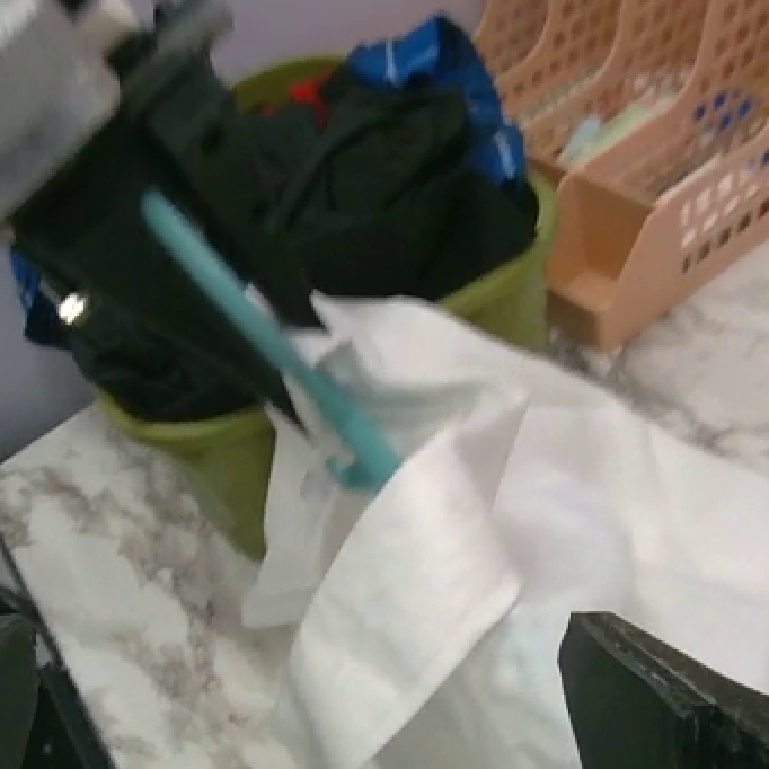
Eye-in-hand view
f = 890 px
How far do the fingertips need to slide left or right to match up with the green basket @ <224, 452>? (in centimeters)
left by 5.0
How far forward of the tool tip is the green basket @ <224, 452>, along the tool axis? (in centimeters)
24.0
